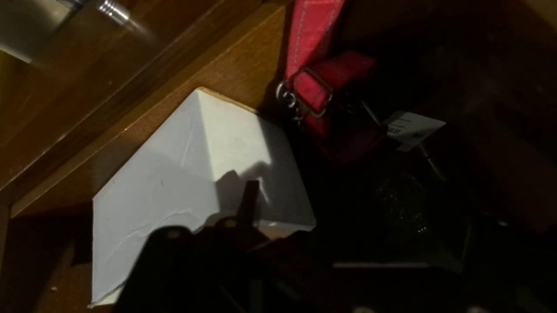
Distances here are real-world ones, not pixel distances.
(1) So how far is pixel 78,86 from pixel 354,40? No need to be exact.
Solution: 7 in.
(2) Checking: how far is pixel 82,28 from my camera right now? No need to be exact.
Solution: 10 in.
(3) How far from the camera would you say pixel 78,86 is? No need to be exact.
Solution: 9 in.
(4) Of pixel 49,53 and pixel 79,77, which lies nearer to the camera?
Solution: Pixel 79,77.
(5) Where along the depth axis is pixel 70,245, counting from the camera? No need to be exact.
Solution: 11 in.
